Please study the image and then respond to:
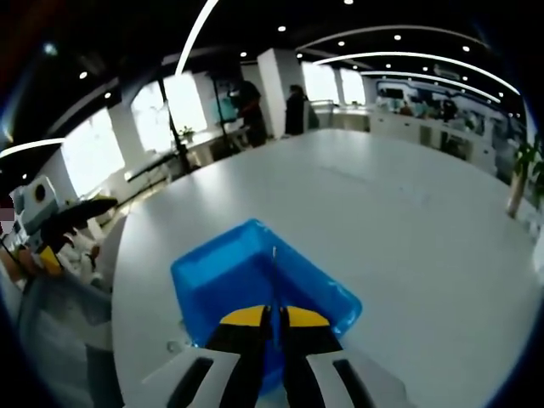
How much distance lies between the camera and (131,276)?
0.806 feet

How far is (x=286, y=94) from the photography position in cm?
291.2

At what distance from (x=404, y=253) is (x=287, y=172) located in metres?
0.36

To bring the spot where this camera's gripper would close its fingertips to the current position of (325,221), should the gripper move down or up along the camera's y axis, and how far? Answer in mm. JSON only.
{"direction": "up", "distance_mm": 56}

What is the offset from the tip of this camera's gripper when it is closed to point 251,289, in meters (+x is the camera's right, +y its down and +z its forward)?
(-0.031, 0.023, 0.076)

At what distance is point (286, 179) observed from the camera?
444 millimetres

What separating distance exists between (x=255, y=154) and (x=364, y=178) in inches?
18.97

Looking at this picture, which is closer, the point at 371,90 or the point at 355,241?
the point at 355,241

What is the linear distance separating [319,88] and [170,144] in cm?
463.0

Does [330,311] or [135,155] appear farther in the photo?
[135,155]

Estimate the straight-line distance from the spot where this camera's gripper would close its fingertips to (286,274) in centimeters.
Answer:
7.6

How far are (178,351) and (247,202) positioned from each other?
309 millimetres

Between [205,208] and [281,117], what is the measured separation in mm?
3486

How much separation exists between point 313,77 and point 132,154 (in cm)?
460.7

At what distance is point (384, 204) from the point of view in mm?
290

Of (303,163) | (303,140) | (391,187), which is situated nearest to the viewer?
(391,187)

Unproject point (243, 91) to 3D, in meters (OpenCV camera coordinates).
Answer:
(-0.365, -1.521, 1.748)

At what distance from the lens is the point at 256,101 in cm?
195.8

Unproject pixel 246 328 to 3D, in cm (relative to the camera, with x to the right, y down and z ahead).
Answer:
(-1.3, 5.5, 7.7)

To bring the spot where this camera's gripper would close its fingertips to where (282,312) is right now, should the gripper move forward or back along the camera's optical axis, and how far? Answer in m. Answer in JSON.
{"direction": "back", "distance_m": 0.030}

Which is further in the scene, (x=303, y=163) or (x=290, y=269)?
(x=303, y=163)

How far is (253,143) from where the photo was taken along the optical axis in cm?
232.5

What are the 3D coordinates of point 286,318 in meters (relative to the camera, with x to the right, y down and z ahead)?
(0.007, 0.055, 0.088)

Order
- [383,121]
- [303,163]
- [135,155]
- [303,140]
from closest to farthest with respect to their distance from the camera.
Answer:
[303,163] < [303,140] < [383,121] < [135,155]

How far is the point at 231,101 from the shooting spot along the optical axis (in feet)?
4.72

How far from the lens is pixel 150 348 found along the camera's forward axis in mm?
137

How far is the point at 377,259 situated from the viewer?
0.659ft
